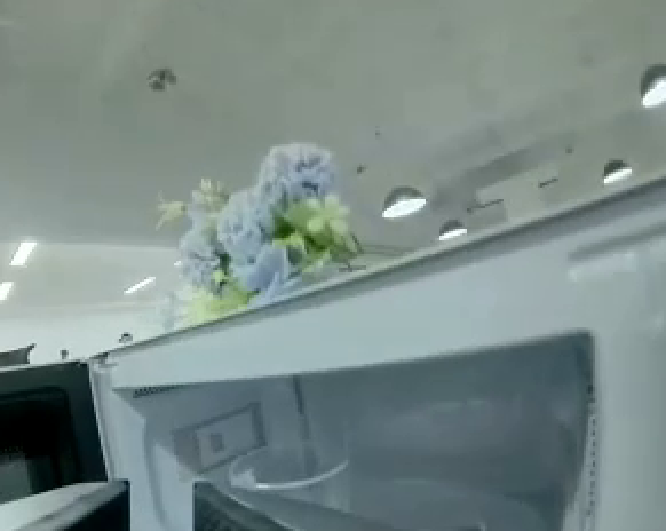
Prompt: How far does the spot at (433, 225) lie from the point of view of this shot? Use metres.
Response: Close to 6.912 m.

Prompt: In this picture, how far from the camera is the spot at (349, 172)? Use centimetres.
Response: I'd say 490.0 cm.

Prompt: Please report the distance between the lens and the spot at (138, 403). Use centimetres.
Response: 23.5 cm from the camera.

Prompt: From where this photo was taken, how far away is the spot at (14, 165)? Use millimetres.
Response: Maybe 1871 mm.

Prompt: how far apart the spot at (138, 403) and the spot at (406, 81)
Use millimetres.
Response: That's roughly 4282 mm.

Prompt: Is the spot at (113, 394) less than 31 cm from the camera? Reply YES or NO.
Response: YES

